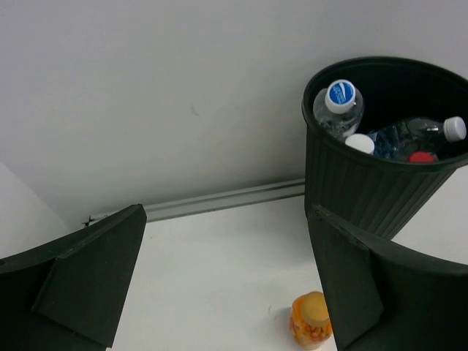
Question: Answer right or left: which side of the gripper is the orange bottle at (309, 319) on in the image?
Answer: right

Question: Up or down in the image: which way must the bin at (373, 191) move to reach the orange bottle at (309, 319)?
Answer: down

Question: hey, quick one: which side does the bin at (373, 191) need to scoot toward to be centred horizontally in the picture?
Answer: left

